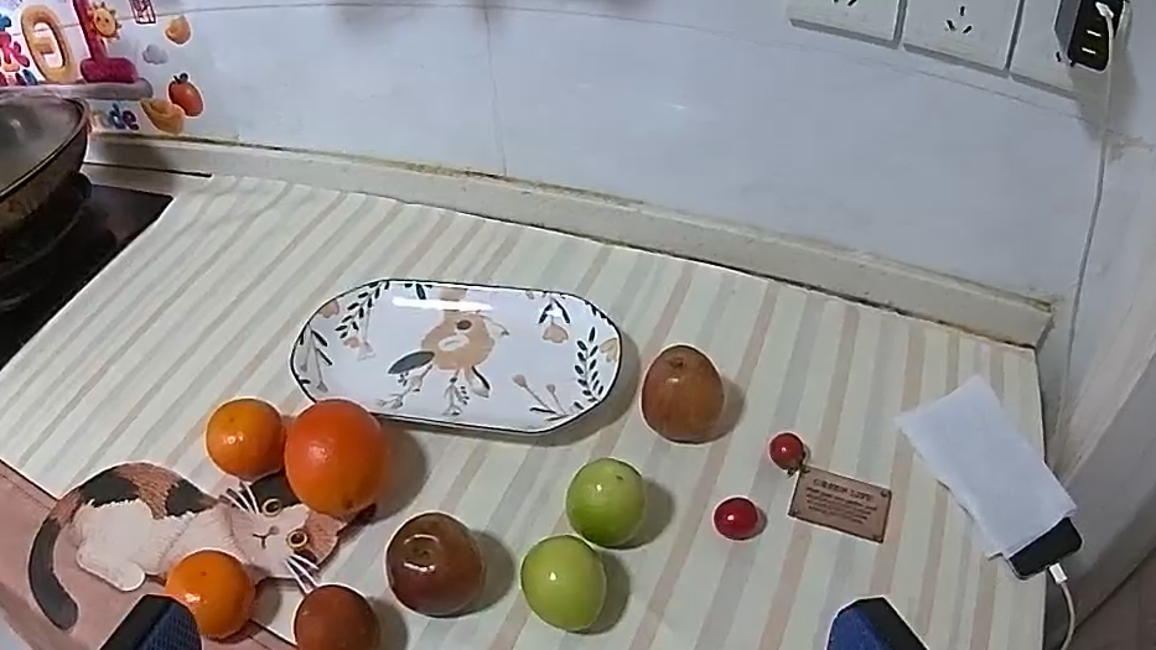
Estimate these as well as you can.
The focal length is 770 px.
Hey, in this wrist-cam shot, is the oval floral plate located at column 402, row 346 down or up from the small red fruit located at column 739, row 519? up
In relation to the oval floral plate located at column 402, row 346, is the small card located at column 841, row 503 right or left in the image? right
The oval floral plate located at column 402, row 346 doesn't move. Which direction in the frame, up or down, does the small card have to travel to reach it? up
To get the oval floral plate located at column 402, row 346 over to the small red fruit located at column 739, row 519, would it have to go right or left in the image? right
